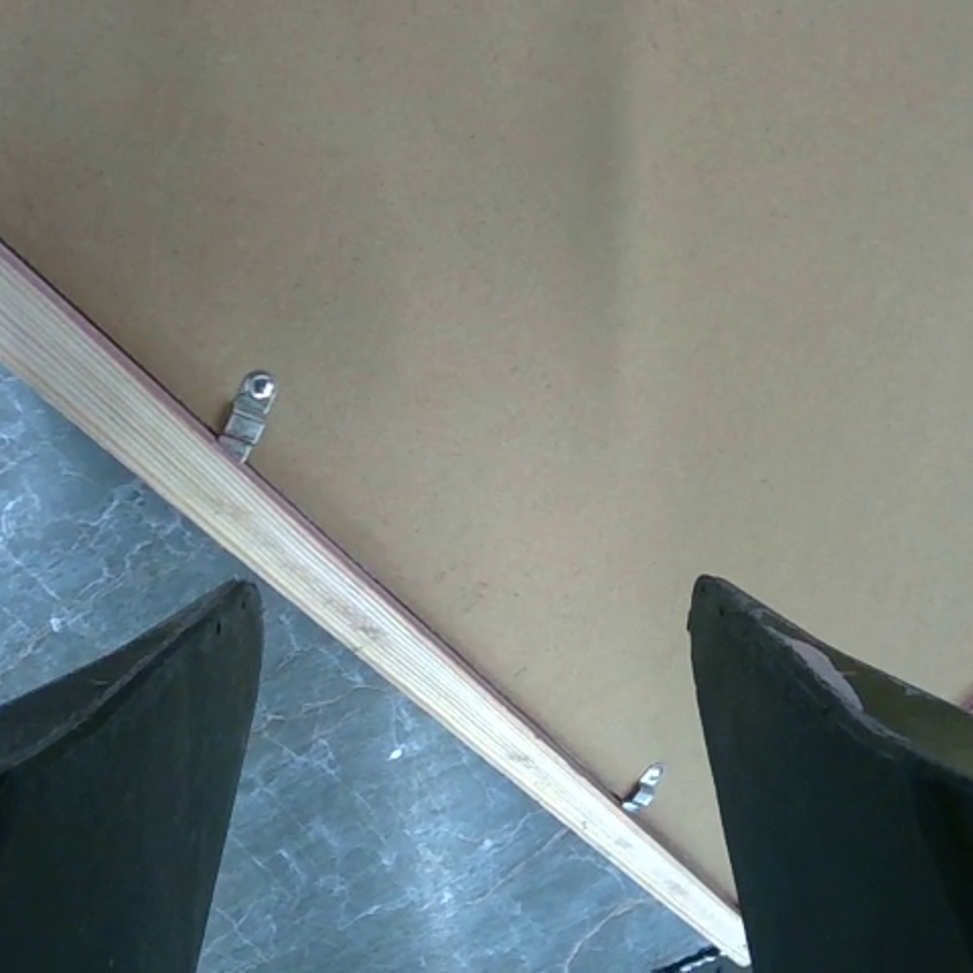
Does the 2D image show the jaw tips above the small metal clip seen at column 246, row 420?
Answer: No.
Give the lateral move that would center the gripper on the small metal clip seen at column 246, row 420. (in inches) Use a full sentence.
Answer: The lateral move that lines the hand up with the small metal clip seen at column 246, row 420 is 2.1 in left.
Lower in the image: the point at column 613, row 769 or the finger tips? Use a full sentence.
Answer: In the image, the point at column 613, row 769 appears lower than the finger tips.
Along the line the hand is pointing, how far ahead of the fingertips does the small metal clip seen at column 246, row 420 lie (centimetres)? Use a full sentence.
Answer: The forward offset of the small metal clip seen at column 246, row 420 from the gripper's fingertips along the approach axis is 6.4 cm.
